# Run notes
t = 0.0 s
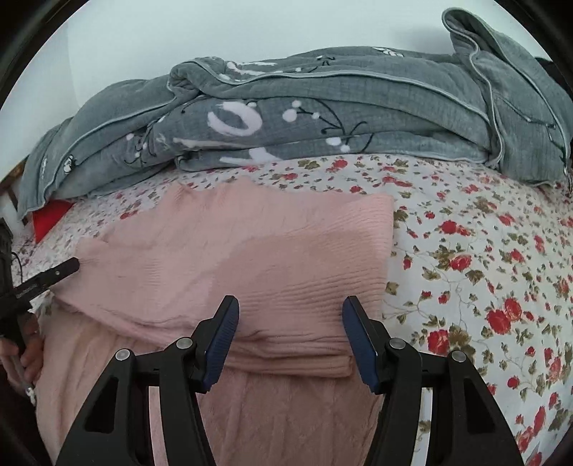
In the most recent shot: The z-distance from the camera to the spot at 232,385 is 101 mm.
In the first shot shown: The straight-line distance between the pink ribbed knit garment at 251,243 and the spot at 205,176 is 232 mm.
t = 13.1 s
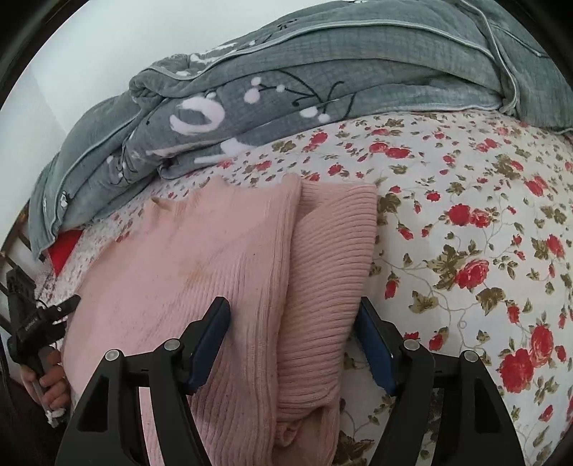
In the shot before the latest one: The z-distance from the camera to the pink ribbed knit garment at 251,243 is 188 mm.
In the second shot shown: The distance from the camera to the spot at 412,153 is 168 mm.
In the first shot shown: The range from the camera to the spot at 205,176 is 352 mm.
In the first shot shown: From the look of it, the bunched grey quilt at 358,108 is 274 mm from the camera.
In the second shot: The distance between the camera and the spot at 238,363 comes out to 92 mm.
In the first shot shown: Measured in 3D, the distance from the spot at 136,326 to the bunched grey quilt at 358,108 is 369 mm.
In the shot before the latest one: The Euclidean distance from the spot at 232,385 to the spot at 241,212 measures 175 mm.
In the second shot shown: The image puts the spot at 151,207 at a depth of 254 mm.
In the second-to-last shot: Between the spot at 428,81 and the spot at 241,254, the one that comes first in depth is the spot at 241,254.
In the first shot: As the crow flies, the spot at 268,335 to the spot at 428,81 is 386 mm.
